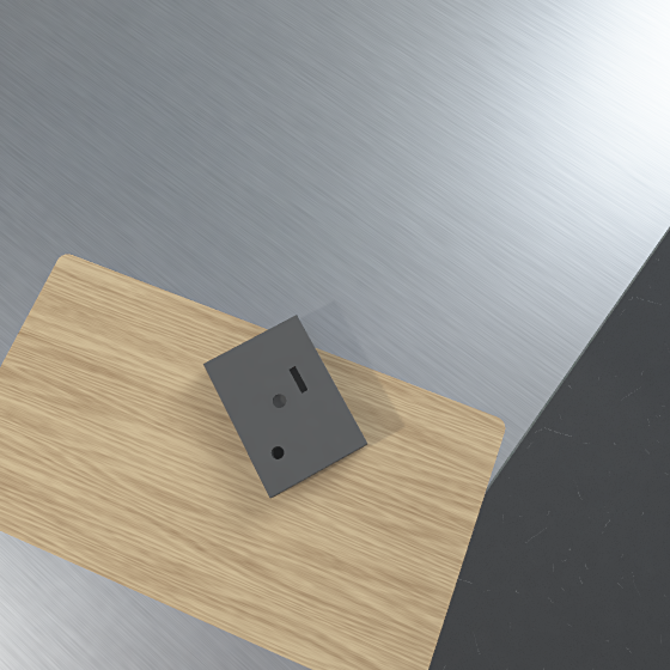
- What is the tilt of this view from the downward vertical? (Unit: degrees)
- 14°
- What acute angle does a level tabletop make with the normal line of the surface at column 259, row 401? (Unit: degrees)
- 90°
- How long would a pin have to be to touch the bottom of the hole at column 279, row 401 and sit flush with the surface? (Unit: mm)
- 3 mm
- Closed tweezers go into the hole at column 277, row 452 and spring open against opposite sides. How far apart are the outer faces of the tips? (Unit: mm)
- 10 mm
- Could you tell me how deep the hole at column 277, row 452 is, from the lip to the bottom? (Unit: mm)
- 11 mm
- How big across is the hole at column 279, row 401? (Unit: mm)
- 10 mm
